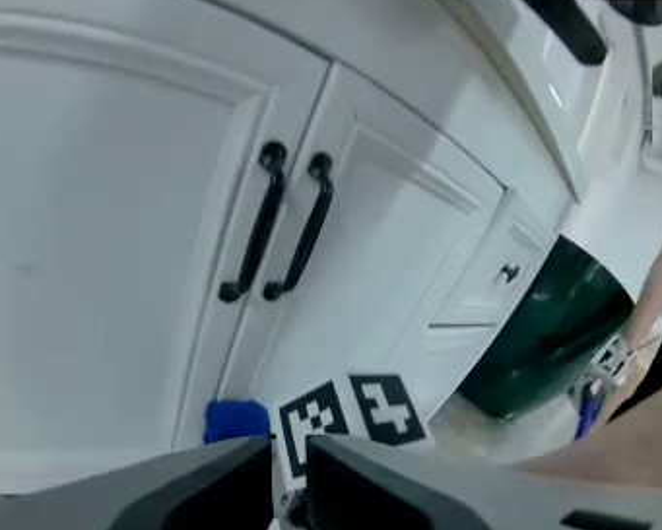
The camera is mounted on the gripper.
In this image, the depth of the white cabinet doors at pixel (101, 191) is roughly 0.146 m.
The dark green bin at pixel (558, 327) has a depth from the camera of 0.764 m.
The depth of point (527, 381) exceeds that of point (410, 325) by 0.489 m.
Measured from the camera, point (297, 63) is 0.178 m away.
